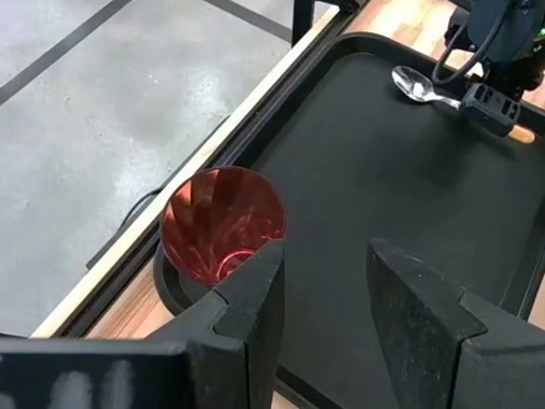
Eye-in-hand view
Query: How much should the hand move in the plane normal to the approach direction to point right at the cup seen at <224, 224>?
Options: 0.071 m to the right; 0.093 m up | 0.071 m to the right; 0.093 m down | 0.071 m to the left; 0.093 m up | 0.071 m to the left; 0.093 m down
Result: 0.071 m to the left; 0.093 m down
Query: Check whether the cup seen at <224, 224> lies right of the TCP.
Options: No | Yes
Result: No
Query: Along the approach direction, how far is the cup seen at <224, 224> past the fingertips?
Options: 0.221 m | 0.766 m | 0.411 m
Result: 0.221 m
